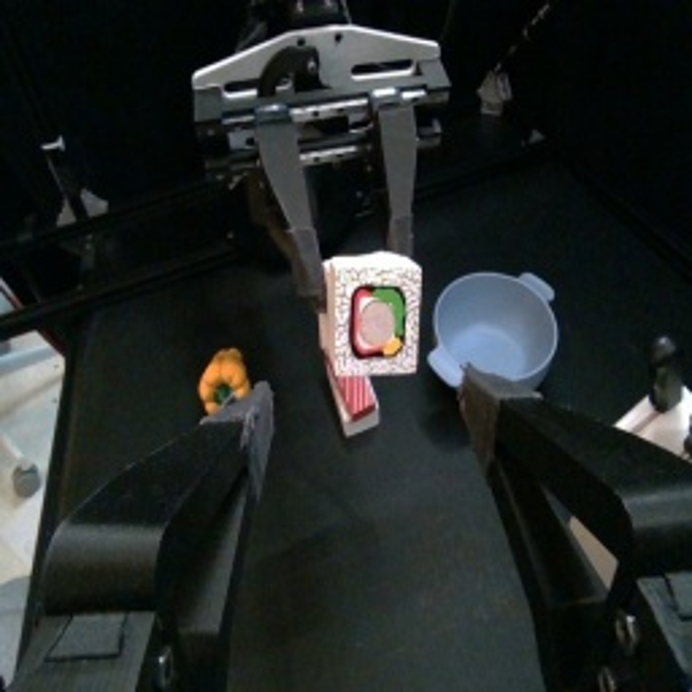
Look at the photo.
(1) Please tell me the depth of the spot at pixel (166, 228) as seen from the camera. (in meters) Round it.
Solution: approx. 0.68m
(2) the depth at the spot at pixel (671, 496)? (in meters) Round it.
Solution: approx. 0.07m
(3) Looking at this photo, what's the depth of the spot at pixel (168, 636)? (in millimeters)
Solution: approx. 75mm
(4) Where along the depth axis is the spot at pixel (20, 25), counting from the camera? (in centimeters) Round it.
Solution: approx. 57cm
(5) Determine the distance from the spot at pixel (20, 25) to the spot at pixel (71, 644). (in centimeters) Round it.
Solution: approx. 74cm
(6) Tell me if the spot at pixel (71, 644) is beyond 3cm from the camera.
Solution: yes
